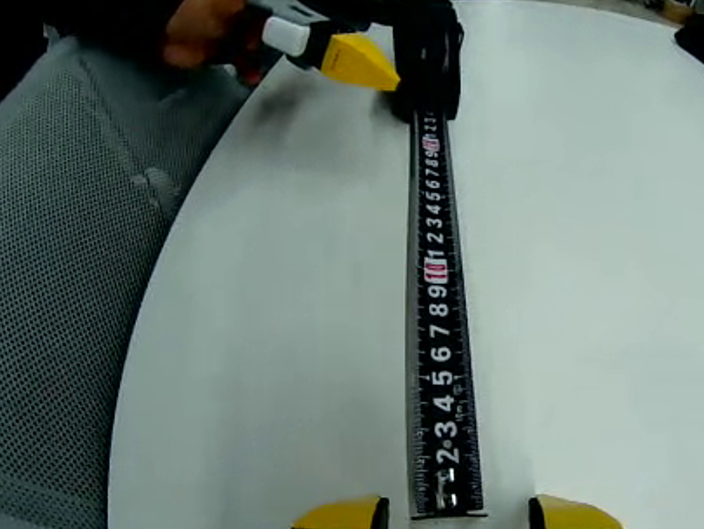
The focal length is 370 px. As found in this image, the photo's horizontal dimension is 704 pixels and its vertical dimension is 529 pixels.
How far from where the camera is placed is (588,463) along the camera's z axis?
104 mm

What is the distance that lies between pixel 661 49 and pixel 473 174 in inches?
16.69

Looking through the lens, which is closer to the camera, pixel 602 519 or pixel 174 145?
pixel 602 519

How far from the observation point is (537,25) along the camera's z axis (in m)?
0.364

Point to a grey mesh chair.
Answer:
[18, 300]

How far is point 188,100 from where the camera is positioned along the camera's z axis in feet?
1.041

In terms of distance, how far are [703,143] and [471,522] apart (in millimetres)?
325

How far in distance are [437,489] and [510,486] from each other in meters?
0.031

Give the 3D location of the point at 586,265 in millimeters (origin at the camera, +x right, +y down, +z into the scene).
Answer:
(112, -3, 154)

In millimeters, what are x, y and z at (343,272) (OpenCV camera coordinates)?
(-4, 4, 188)

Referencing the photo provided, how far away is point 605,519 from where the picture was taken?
62 mm

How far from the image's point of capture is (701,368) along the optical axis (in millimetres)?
106

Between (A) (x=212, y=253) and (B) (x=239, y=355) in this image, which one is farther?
(A) (x=212, y=253)

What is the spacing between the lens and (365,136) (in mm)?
257

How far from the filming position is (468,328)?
0.141m

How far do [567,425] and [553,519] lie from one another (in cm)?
5.7

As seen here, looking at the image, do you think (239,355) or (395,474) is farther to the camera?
(239,355)

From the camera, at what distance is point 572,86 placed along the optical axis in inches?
10.07
